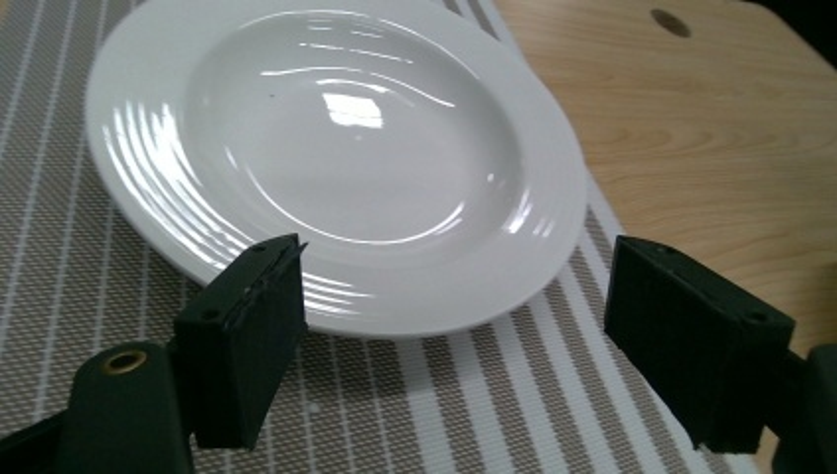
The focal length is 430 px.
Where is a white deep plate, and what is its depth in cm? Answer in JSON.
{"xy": [336, 158], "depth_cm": 20.8}
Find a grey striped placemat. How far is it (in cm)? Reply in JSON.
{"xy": [60, 247], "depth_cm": 15.2}
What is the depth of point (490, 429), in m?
0.164
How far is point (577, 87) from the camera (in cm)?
32.0
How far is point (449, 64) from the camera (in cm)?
24.0
